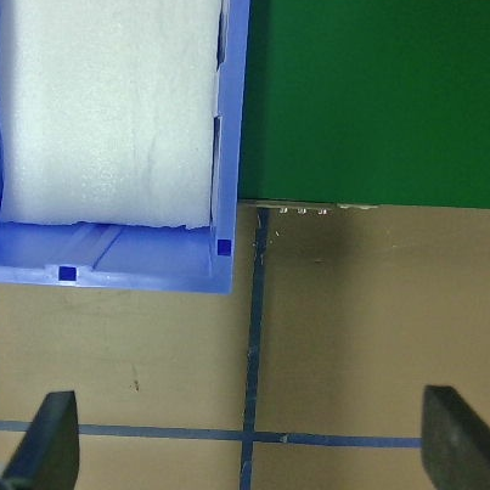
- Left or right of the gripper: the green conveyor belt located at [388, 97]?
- Right
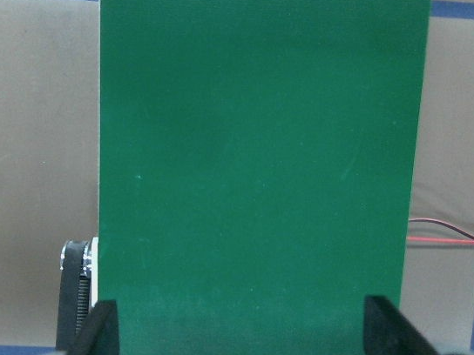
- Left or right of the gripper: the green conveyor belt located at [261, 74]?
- Right
